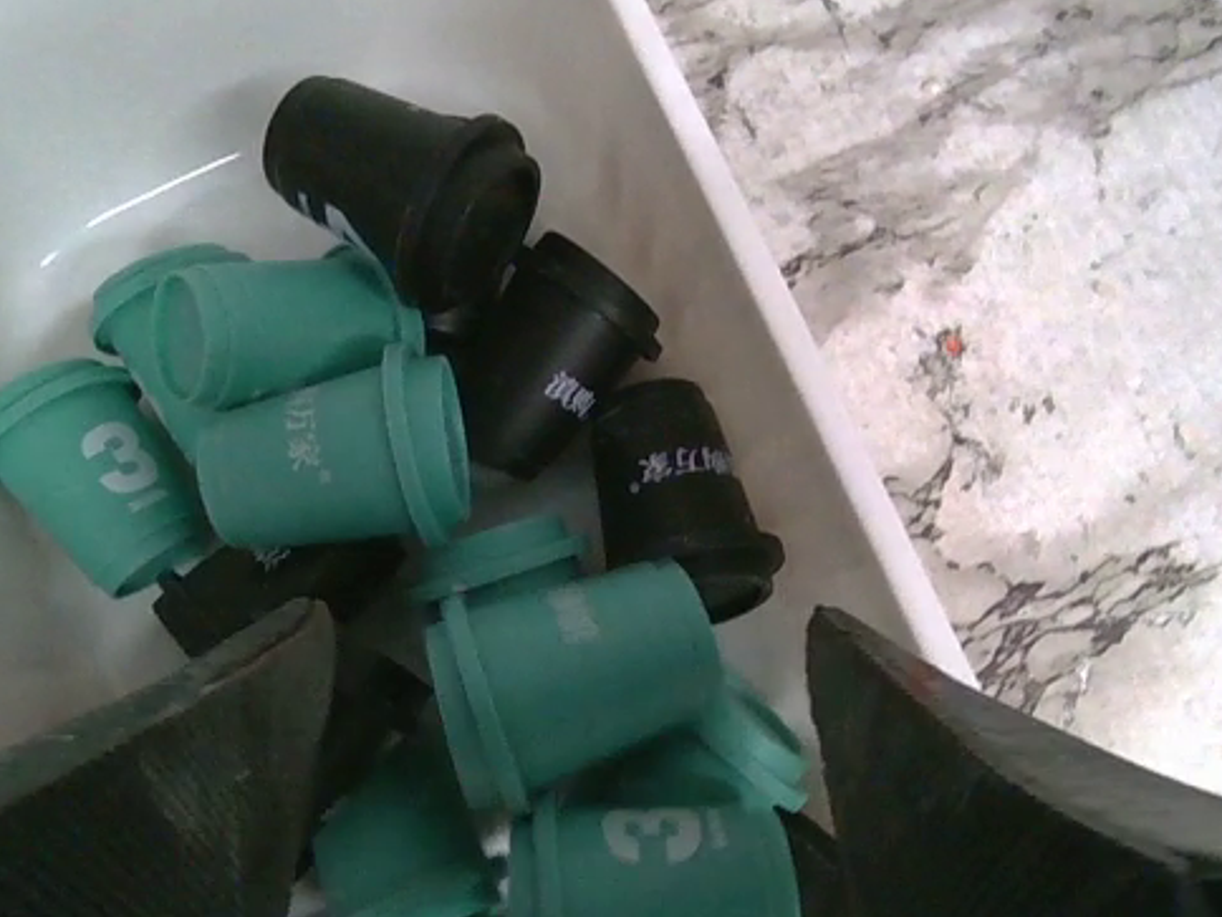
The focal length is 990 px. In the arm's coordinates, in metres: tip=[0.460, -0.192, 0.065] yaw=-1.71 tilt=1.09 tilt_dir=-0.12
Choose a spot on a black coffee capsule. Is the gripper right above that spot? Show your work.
Black coffee capsule: at (670, 491)
Spot straight below the gripper: (537, 627)
Error right in the picture ≈ 0.022 m
Error up in the picture ≈ 0.026 m
Picture right, in the arm's axes = (cos(yaw), sin(yaw)) = (cos(-1.71), sin(-1.71)) = (-0.139, -0.990)
Picture up, in the arm's axes = (-sin(yaw), cos(yaw)) = (0.990, -0.139)
Move = error right * picture right + error up * picture up = 0.022 * (-0.139, -0.990) + 0.026 * (0.990, -0.139) = (0.023, -0.025) m
Target = tip + move = (0.460, -0.192) + (0.023, -0.025) = (0.483, -0.217) m
Distance to move = sqrt(0.023^2 + (-0.025)^2) = 0.034 m
Lined up (within 0.02 m)? 0.034 >= 0.02, so no
